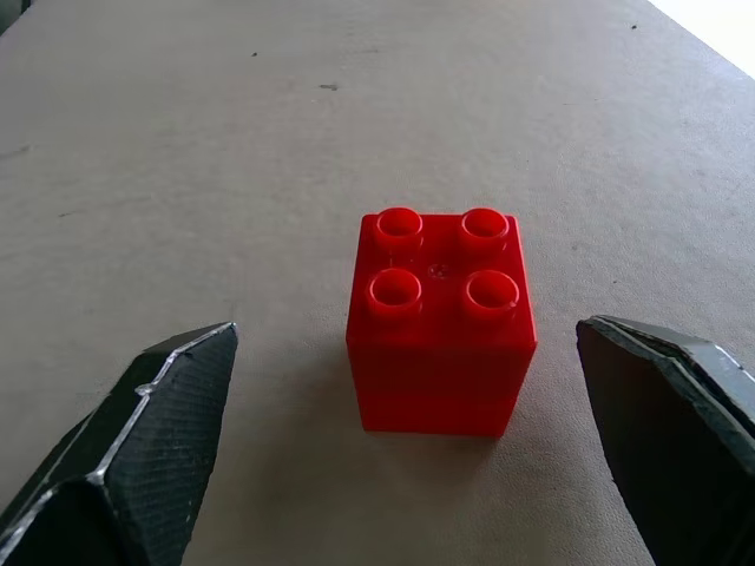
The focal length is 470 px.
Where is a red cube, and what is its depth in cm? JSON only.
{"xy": [441, 318], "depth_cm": 8.1}
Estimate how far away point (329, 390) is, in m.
0.110
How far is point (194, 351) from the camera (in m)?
0.079
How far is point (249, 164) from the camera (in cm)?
17.0
